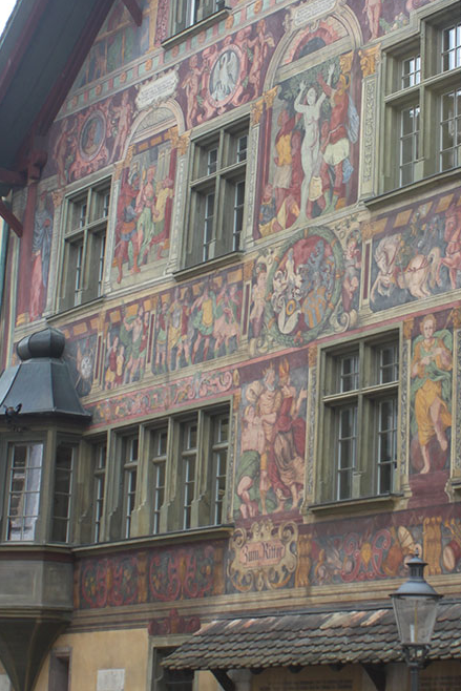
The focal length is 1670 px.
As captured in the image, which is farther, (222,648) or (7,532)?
(7,532)

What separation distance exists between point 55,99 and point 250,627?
10051 mm

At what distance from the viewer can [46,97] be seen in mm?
25111

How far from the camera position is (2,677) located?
23.6 m

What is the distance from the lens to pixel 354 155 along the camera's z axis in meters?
18.7

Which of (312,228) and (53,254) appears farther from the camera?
(53,254)

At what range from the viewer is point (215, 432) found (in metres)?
20.4

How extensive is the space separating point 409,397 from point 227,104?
5.87m

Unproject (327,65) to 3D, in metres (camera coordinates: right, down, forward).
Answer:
(1.13, -3.27, 19.45)

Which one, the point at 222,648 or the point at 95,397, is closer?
the point at 222,648

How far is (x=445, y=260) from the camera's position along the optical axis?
16.9m

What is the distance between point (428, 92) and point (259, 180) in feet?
9.80

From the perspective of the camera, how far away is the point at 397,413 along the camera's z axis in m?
17.3

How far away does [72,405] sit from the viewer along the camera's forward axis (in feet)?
75.2

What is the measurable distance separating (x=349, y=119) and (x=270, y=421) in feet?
11.7

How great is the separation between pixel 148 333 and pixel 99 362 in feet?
4.25

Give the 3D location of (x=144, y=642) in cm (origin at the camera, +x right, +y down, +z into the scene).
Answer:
(-104, 361, 2058)

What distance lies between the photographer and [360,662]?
15603 millimetres

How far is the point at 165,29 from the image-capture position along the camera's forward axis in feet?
75.5

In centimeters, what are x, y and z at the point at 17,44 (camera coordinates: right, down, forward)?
(-309, -437, 2445)

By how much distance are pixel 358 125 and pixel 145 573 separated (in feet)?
20.5
